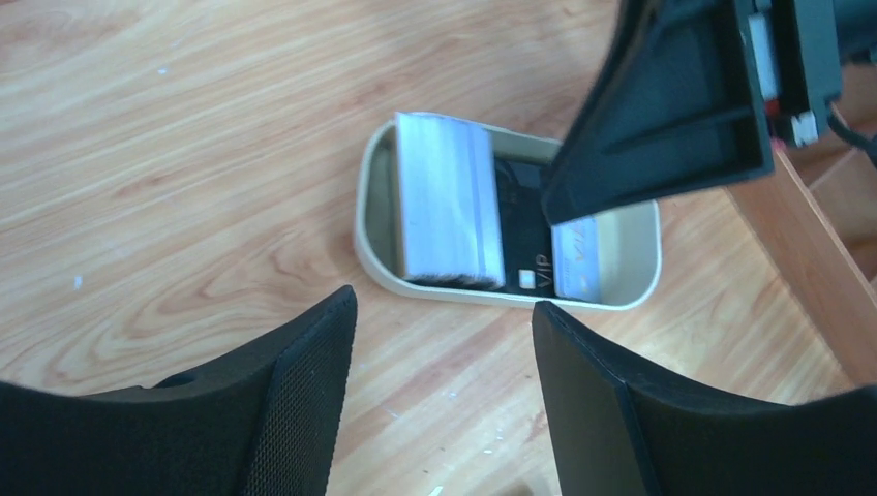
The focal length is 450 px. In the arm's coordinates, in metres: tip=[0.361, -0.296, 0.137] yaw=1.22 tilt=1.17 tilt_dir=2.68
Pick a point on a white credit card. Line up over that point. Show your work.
White credit card: at (574, 235)
Where the gripper would land: (390, 338)
Gap right in the picture ~ 0.111 m
Gap up in the picture ~ 0.068 m
Picture right, in the arm's axes = (cos(yaw), sin(yaw)) = (cos(1.22), sin(1.22)) = (0.344, 0.939)
Picture up, in the arm's axes = (-sin(yaw), cos(yaw)) = (-0.939, 0.344)
Move = gap right * picture right + gap up * picture up = 0.111 * (0.344, 0.939) + 0.068 * (-0.939, 0.344) = (-0.026, 0.128) m
New position = tip + move = (0.361, -0.296) + (-0.026, 0.128) = (0.335, -0.168) m
Distance to move = sqrt((-0.026)**2 + 0.128**2) = 0.131 m
Lined up already (within 0.02 m)? 0.131 >= 0.02, so no
